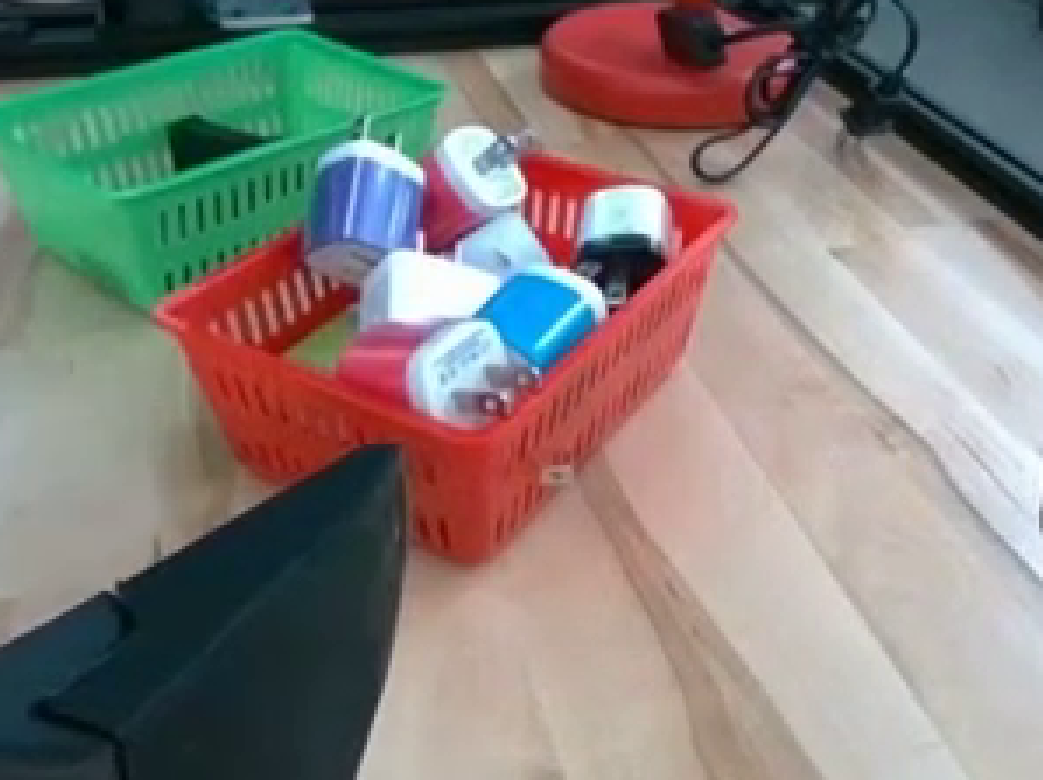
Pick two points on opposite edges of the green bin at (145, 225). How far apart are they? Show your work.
Actual size ≈ 15.6 cm
Edge pixels: (24, 217), (435, 112)
Size in pixels = √((435 - 24)² + (217 - 112)²) = 424 px
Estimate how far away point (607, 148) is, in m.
0.57
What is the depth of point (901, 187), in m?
0.54
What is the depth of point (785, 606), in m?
0.31
